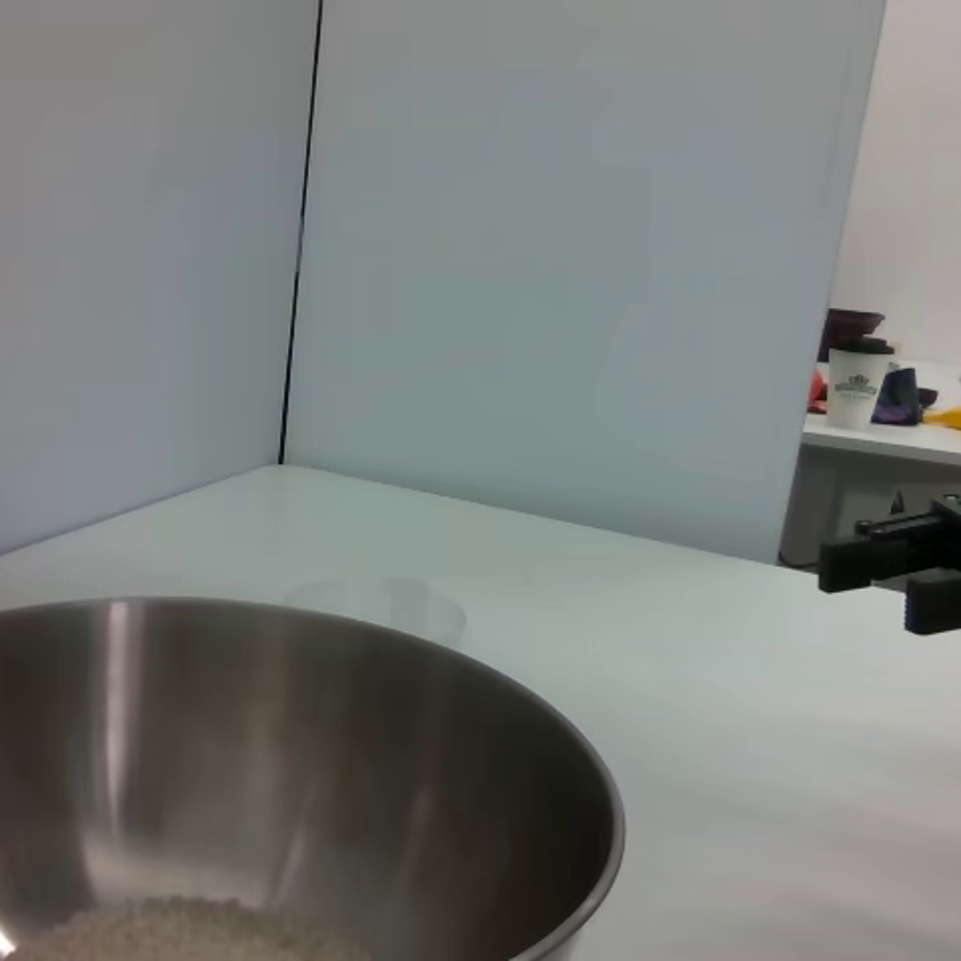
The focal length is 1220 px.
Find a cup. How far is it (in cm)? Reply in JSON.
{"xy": [379, 607], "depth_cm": 70.0}
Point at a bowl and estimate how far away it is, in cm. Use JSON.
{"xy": [177, 783], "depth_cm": 41.6}
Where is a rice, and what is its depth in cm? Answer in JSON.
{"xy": [177, 931], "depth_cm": 38.3}
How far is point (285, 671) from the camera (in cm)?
42.6
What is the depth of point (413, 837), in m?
0.39
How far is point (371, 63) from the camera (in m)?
0.93
